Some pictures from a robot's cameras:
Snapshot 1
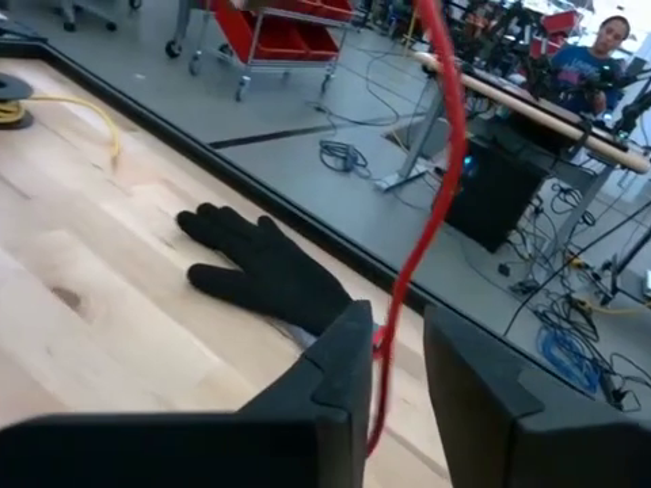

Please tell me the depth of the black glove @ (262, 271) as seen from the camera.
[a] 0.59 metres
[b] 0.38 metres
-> b
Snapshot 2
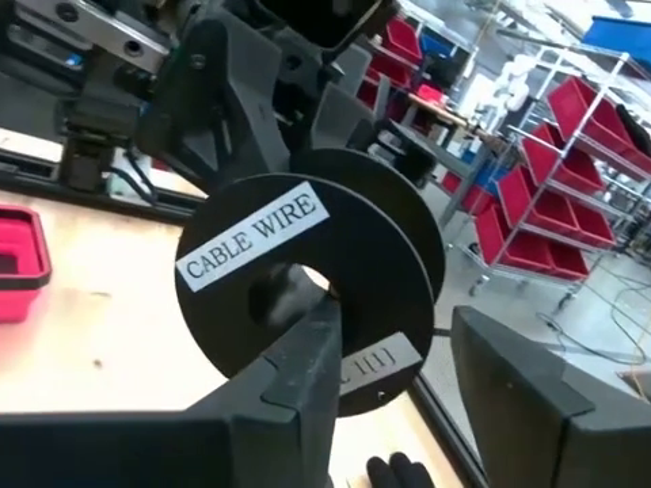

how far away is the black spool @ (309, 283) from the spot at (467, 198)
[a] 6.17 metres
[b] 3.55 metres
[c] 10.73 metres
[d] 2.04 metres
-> b
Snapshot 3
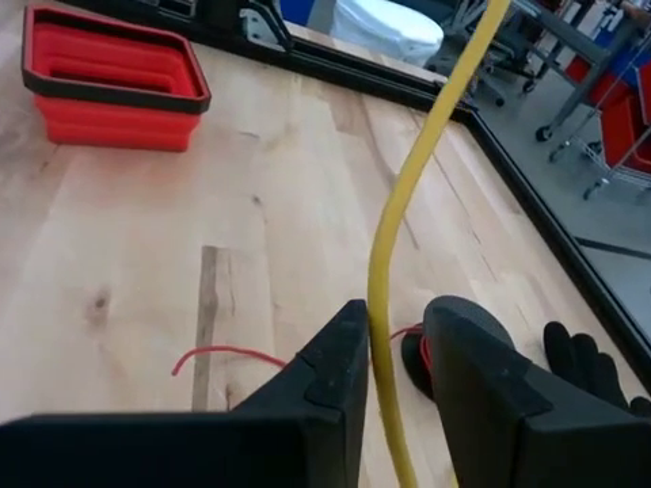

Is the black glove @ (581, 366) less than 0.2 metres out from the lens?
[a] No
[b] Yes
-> a
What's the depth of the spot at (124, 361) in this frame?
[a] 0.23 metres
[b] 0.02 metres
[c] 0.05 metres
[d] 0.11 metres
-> a
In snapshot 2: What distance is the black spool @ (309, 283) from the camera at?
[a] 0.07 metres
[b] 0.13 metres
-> b
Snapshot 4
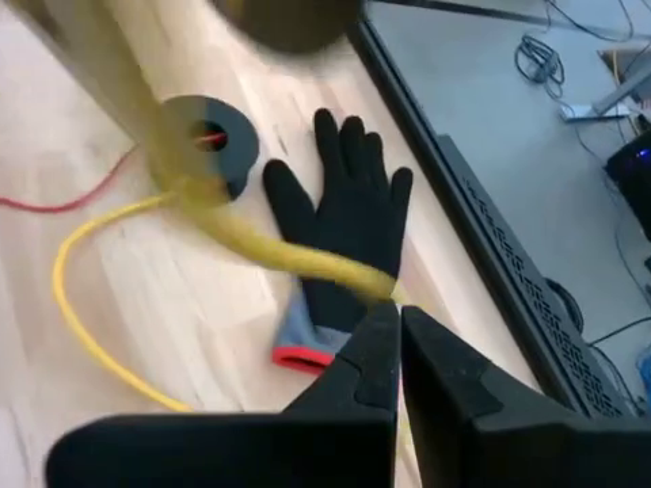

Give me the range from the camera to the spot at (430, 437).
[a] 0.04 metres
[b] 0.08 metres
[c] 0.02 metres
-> b
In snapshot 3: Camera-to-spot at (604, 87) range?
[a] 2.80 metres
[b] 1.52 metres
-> a
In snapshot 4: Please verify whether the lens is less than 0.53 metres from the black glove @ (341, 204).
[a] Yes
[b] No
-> a
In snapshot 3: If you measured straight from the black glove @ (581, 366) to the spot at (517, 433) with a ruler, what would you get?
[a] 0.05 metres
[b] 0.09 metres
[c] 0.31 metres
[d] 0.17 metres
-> c
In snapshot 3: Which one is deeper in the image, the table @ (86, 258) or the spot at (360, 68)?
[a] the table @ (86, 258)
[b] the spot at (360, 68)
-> b
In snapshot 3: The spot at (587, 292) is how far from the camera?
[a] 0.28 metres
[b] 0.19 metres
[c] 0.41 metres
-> c
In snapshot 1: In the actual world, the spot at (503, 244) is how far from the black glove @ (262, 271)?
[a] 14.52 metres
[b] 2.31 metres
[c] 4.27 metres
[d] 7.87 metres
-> b
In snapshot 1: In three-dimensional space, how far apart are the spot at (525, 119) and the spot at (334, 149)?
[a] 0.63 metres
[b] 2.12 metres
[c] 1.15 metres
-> c
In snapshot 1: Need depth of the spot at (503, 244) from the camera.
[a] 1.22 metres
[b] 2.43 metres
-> b
